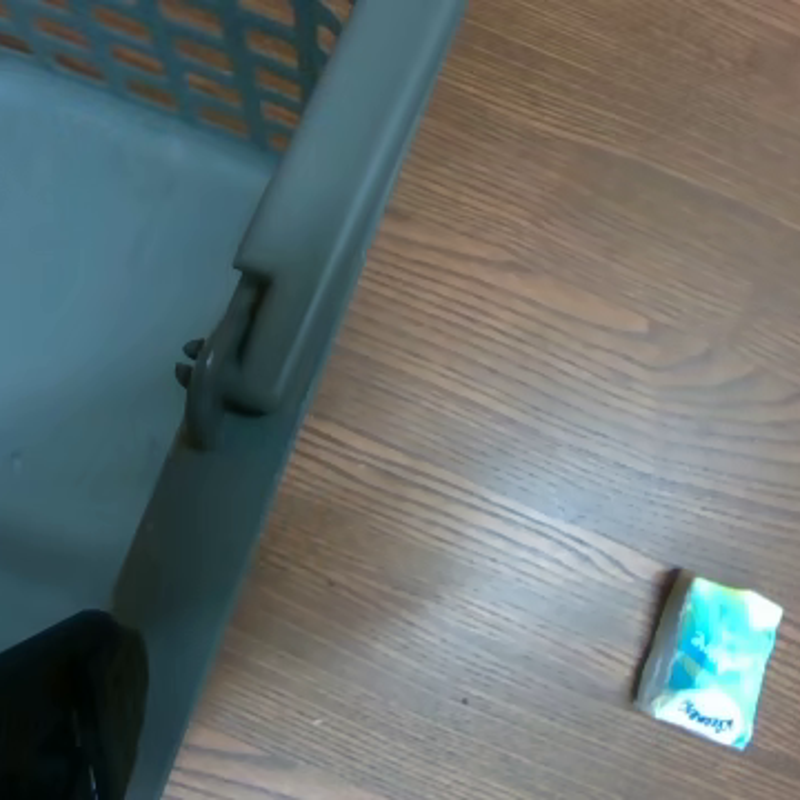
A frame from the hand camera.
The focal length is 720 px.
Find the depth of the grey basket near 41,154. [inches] ~14.9 inches.
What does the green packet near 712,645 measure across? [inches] ~2.1 inches.
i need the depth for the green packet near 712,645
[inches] ~13.9 inches.
